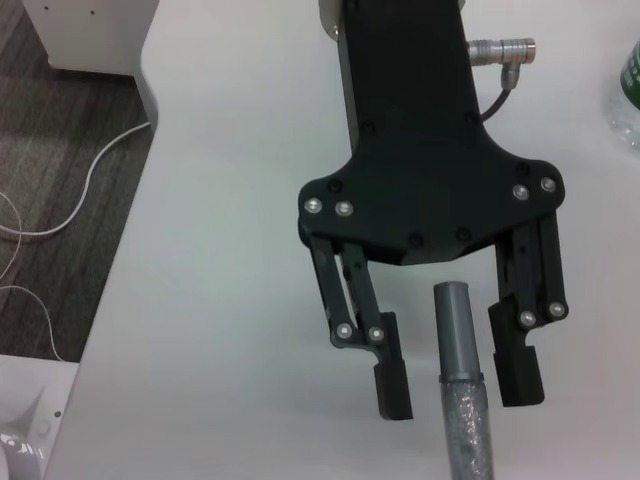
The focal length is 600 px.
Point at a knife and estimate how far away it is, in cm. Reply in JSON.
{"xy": [455, 331], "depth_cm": 19.1}
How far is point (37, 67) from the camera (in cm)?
144.3
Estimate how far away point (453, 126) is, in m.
0.195
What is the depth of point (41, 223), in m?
1.225
